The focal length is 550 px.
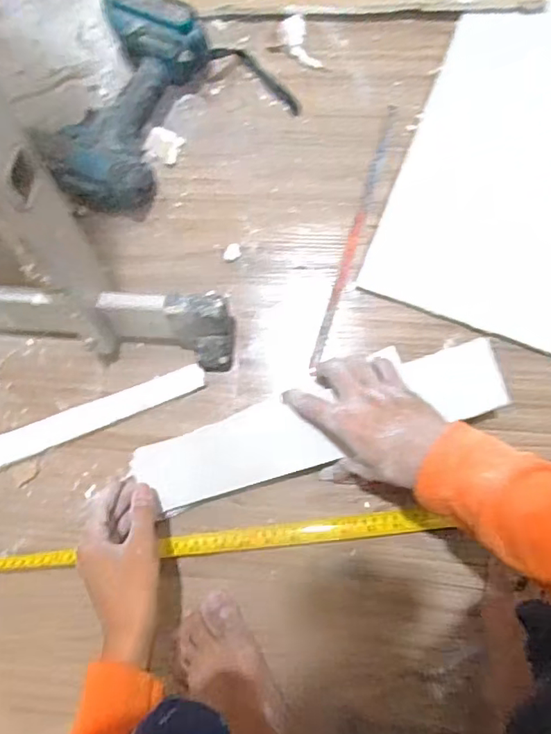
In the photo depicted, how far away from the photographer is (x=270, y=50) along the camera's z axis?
2.076 ft

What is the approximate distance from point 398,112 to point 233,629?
56.6cm

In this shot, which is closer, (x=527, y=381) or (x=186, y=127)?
(x=527, y=381)

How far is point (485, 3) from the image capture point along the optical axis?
61.1cm

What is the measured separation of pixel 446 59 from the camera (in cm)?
61.6

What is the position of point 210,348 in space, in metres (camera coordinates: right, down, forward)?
(-0.066, -0.018, 0.558)

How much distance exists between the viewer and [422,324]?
0.580 meters

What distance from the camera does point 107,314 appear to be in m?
0.539

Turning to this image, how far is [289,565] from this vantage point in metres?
0.562

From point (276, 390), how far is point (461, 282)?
0.220 meters

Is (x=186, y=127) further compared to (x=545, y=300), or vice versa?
(x=186, y=127)

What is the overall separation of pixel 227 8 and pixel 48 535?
61.6 cm

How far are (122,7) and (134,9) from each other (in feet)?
0.050

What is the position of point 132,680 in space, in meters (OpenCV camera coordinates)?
(-0.108, 0.235, 0.404)

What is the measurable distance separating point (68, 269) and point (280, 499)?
0.301 m

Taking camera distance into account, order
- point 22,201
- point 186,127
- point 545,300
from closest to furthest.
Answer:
1. point 22,201
2. point 545,300
3. point 186,127

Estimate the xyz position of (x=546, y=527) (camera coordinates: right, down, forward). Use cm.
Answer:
(18.0, 10.7, 37.1)

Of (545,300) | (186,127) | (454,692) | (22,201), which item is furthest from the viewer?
(186,127)

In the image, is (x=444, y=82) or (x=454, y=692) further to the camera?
(x=444, y=82)

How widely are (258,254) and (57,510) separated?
349 mm

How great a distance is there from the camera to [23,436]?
1.920ft

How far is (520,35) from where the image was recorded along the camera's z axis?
61.2cm

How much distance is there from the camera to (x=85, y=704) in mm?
392
